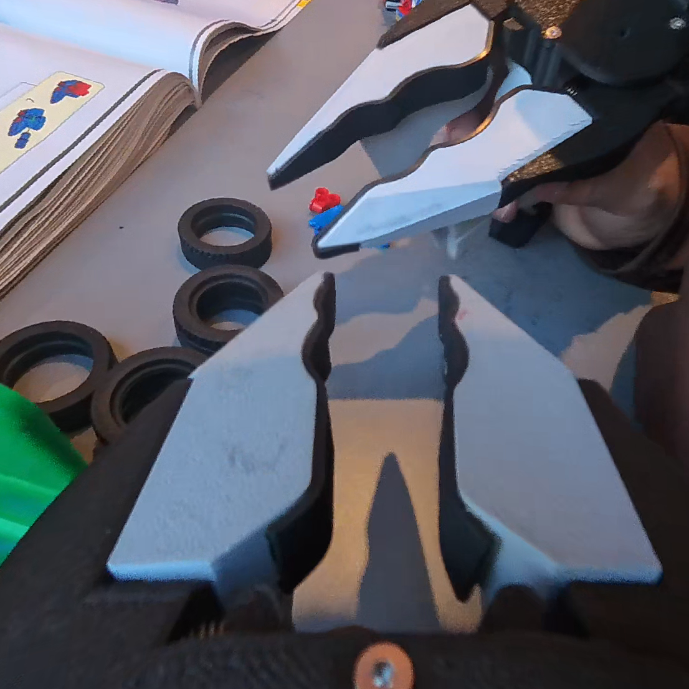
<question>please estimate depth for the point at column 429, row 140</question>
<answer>20.8 cm</answer>
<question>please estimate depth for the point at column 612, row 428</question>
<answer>8.0 cm</answer>
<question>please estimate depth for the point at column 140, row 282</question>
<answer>23.5 cm</answer>
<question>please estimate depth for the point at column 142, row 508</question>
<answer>7.4 cm</answer>
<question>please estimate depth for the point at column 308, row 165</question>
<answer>18.0 cm</answer>
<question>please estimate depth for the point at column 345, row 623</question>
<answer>15.8 cm</answer>
